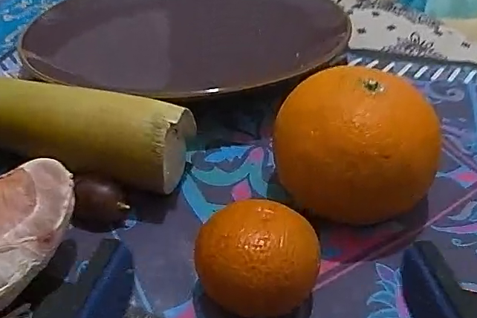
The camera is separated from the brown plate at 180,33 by 273 millimetres.
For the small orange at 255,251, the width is 34 millimetres.
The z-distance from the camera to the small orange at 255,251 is 116 millimetres.
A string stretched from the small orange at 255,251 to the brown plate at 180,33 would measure 188 millimetres.
